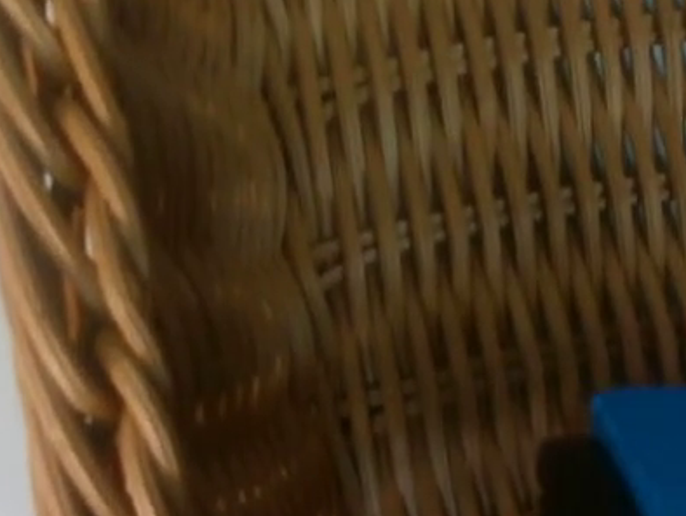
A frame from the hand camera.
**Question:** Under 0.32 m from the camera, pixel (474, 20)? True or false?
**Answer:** True

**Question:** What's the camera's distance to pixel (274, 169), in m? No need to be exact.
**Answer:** Looks like 0.15 m.

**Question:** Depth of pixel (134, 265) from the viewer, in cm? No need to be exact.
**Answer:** Looks like 11 cm.

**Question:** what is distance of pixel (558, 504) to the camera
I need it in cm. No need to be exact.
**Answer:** The camera is 10 cm from pixel (558, 504).

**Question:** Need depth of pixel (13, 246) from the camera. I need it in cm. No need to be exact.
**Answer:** About 10 cm.

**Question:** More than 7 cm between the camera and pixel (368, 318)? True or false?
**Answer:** True

